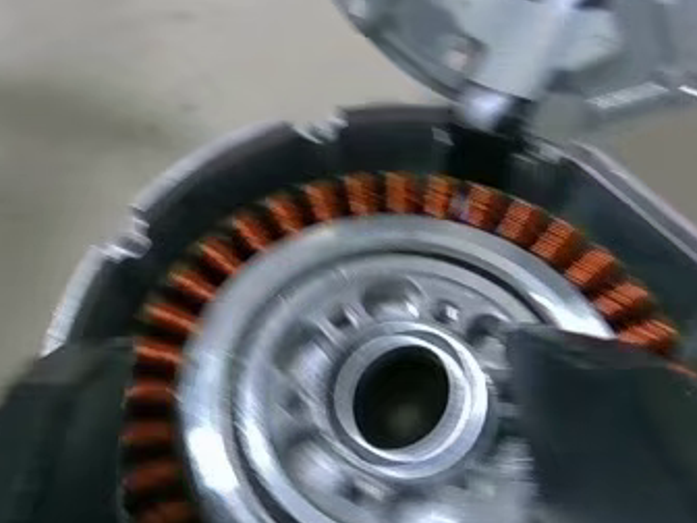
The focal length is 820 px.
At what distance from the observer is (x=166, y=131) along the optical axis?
16.4cm

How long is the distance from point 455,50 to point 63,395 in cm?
7.7

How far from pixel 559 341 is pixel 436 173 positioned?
3.6 cm

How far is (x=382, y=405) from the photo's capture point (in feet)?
0.372

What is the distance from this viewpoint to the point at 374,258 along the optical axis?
118mm

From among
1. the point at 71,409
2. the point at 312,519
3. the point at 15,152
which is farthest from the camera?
the point at 15,152

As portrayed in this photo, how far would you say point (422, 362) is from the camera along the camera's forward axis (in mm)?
114

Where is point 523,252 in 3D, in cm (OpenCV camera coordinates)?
(2.4, -0.1, 11.8)

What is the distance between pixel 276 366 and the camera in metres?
0.111

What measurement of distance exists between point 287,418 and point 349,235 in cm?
2.8

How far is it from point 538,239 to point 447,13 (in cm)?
3.6

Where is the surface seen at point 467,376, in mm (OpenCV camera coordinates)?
(15, 15, 111)

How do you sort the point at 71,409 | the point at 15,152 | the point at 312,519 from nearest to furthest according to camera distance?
the point at 71,409 → the point at 312,519 → the point at 15,152

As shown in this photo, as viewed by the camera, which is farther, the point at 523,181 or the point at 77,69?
the point at 77,69

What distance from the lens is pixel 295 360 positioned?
11.2cm

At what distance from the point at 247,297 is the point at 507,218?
39mm

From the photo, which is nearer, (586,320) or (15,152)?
(586,320)

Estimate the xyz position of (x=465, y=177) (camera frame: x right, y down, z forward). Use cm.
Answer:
(1.7, -1.2, 12.7)

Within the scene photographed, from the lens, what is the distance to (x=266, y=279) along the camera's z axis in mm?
115

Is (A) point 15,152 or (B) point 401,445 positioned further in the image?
(A) point 15,152

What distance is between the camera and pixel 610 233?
0.123m

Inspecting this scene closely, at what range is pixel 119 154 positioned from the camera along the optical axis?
0.527 ft
